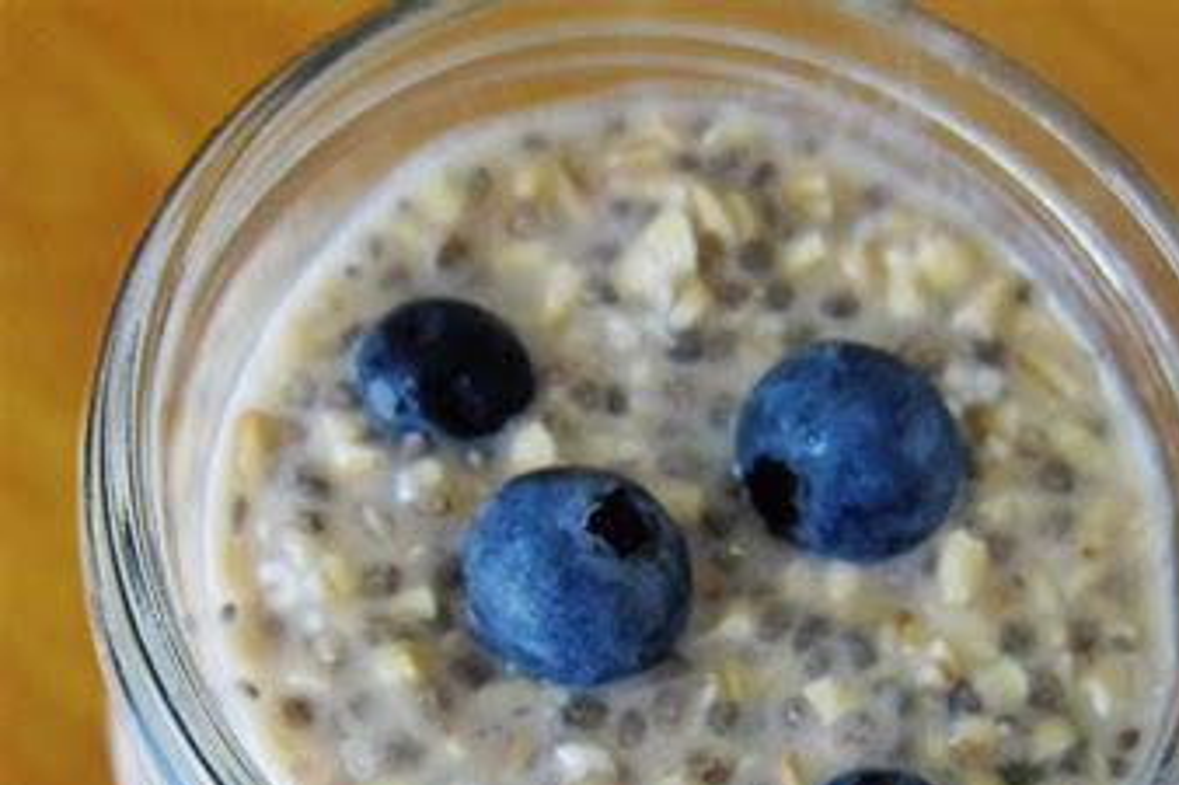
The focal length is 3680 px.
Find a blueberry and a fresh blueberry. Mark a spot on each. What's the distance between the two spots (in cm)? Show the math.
Blueberry: at (573, 577), depth ≈ 24.6 cm
Fresh blueberry: at (849, 451), depth ≈ 25.6 cm
Gap across the image ≈ 2.1 cm
Depth gap = 25.6 - 24.6 = 1.0 cm
Straight-line distance = √(gap across the image² + depth gap²) = √(2.1² + 1.0²) = 2.3 cm
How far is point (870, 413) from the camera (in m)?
0.256
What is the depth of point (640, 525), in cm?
24.9
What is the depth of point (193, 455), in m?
0.269
